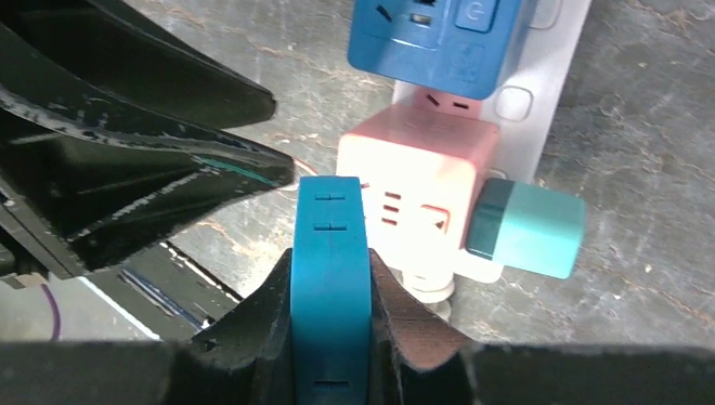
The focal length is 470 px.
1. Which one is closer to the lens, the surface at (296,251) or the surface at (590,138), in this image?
surface at (296,251)
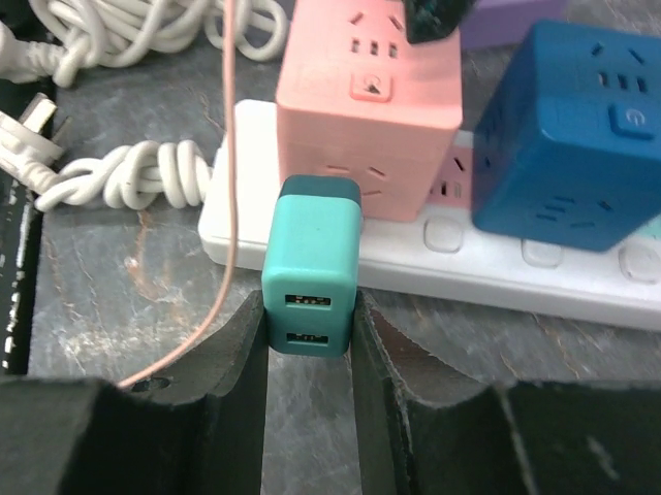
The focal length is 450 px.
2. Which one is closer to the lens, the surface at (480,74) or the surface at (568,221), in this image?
surface at (568,221)
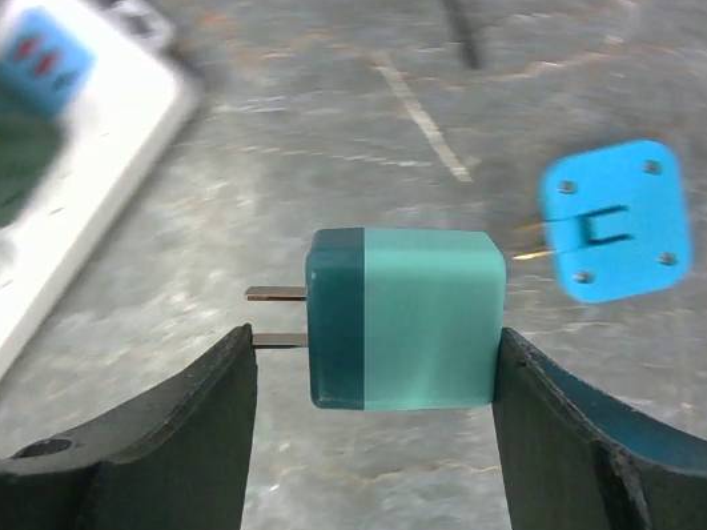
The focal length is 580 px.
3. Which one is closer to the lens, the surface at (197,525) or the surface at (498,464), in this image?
surface at (197,525)
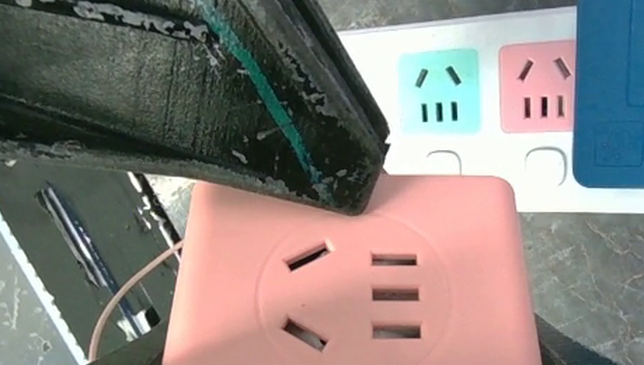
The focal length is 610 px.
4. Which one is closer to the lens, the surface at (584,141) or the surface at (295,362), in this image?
surface at (295,362)
